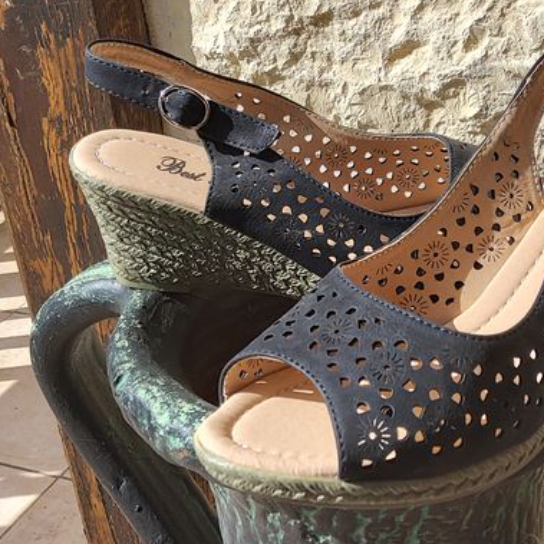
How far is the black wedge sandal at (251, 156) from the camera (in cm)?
46.2
